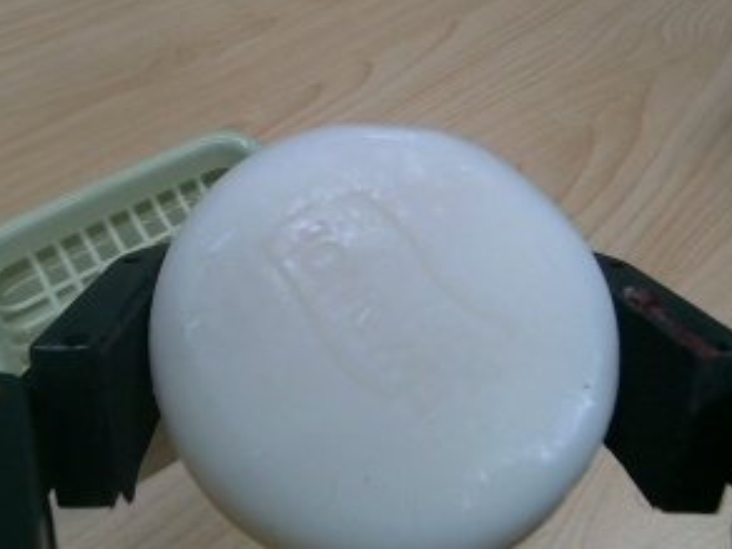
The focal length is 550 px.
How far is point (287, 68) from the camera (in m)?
0.284
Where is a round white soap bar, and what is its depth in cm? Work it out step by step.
Location: (387, 329)
Edges: (151, 337), (615, 337)
Size in pixels = 615 - 151 = 464 px
Actual size ~ 6.0 cm
Distance from the camera = focal length * actual size / size in pixels = 550 * 6.0 / 464 = 7.1 cm
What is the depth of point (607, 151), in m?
0.266
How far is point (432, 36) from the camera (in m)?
0.304
